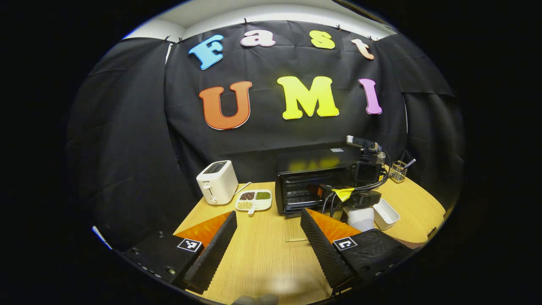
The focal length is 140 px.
In the real scene, the white toaster @ (217, 182) and the spot at pixel (168, 180) are separated by 0.389 m, point to point.
Between the white toaster @ (217, 182) and the spot at pixel (167, 141), the one that lies farther from the camera is the spot at pixel (167, 141).
The z-distance from the camera to the oven @ (296, 190) is 0.490 m.
The spot at pixel (168, 180) appears at a camera distance of 0.594 m.
The segment joining the spot at pixel (304, 79) and the oven @ (296, 190) has a length of 0.655 m.
The real-world distance between the spot at pixel (300, 98) and the spot at pixel (247, 232) is approximately 0.725 m.
